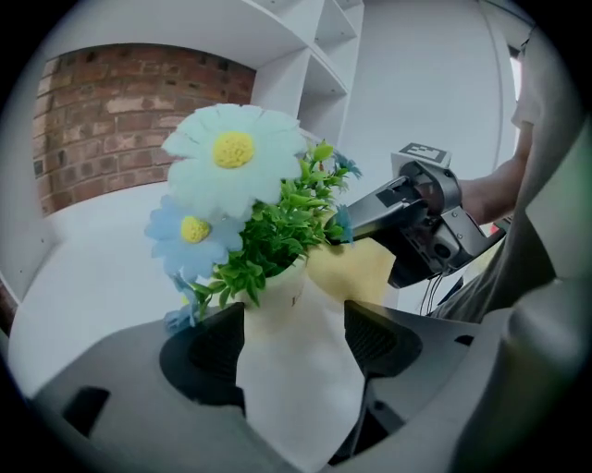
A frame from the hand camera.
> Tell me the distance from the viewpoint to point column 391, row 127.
38 cm
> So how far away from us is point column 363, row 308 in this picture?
7 cm
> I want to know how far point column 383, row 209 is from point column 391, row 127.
54 cm
